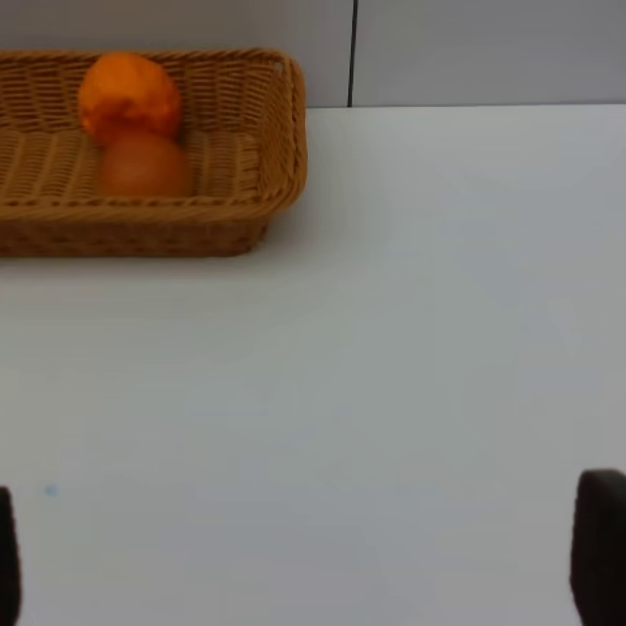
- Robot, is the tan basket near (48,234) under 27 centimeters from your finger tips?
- no
